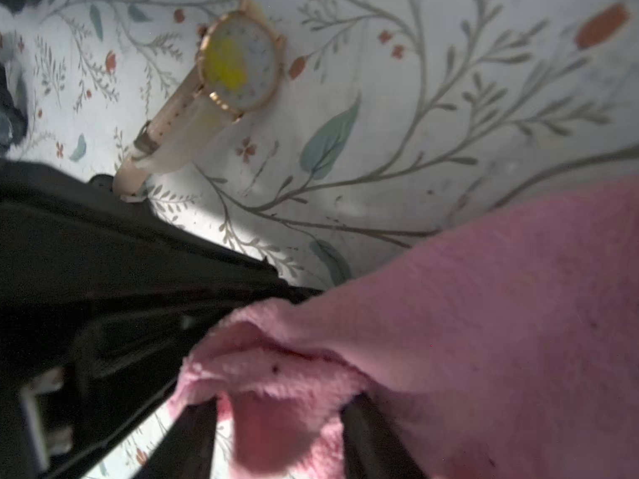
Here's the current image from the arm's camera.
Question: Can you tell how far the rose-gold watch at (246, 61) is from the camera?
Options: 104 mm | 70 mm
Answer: 104 mm

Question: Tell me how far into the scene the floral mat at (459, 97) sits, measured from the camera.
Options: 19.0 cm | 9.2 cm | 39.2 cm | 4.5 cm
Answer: 9.2 cm

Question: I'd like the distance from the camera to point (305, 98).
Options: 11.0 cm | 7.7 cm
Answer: 11.0 cm

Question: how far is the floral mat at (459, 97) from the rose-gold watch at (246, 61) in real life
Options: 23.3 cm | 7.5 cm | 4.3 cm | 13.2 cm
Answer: 7.5 cm

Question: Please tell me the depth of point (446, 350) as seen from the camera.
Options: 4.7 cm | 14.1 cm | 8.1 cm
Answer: 8.1 cm

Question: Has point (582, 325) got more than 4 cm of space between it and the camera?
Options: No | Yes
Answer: Yes

